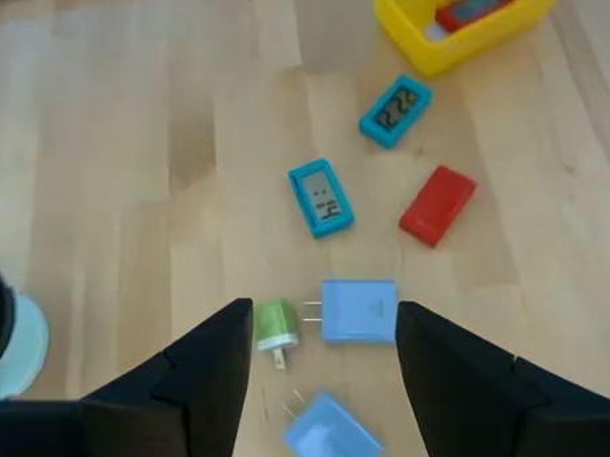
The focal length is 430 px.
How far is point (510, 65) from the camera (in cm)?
39.1
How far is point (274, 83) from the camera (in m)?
0.425
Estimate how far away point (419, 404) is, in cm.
9.1
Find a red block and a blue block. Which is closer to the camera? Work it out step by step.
Red block: at (440, 201), depth: about 34.3 cm
Blue block: at (395, 112), depth: about 38.0 cm
Depths: 34.3 < 38.0
Closer to the camera: red block
